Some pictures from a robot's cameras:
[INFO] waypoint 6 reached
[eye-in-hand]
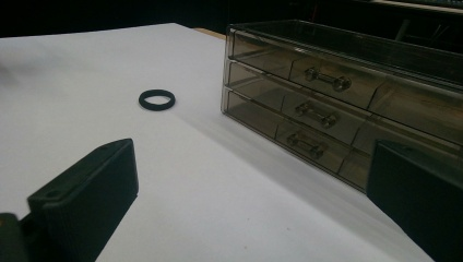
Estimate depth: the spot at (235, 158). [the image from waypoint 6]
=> About 23.0 cm from the camera.
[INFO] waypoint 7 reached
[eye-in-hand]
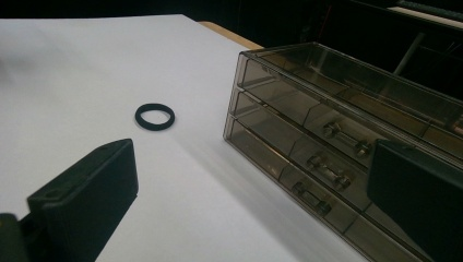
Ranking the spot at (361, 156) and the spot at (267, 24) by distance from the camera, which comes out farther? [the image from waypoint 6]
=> I think the spot at (267, 24).
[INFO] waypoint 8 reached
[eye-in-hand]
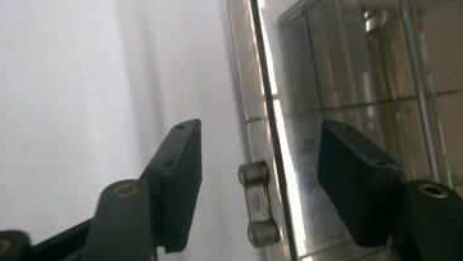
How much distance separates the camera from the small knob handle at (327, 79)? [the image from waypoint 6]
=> I'd say 19.4 cm.
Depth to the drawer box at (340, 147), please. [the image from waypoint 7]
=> The depth is 17.8 cm.
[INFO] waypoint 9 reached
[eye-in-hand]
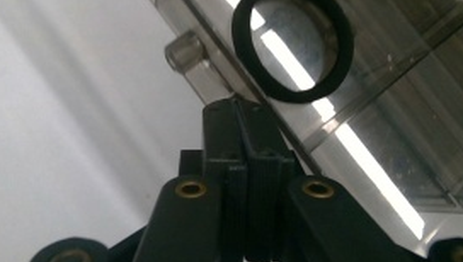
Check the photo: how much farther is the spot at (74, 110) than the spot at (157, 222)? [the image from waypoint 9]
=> Roughly 11.5 cm farther from the camera.
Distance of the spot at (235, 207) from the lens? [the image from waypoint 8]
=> About 19.9 cm from the camera.
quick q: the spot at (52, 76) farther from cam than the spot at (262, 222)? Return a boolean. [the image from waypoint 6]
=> true
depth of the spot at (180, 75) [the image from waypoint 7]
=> 38.8 cm or so.
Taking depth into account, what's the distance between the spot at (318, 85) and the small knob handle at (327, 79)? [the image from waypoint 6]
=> It comes to 0.9 cm.
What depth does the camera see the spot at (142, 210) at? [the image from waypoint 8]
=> 6.1 cm, roughly.
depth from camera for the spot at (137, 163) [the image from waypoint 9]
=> Looks like 18.3 cm.
